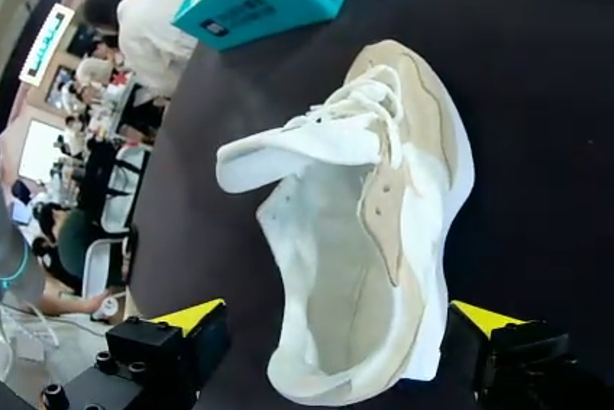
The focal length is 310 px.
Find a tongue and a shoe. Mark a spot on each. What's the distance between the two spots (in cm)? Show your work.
Tongue: pixel (254, 161), depth ≈ 14.0 cm
Shoe: pixel (351, 154), depth ≈ 14.7 cm
Difference in the image plane ≈ 4.6 cm
Depth difference = 14.7 - 14.0 = 0.7 cm
Distance = √(difference in the image plane² + depth difference²) = √(4.6² + 0.7²) = 4.7 cm
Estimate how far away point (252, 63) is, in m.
0.484
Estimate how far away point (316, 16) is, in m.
0.385
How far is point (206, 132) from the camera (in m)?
0.527
